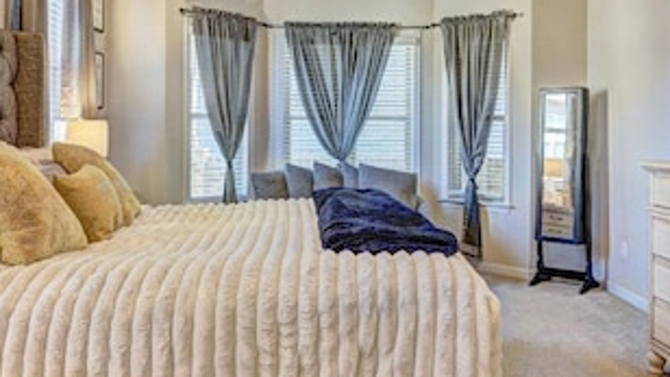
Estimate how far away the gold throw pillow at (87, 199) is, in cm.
223.8
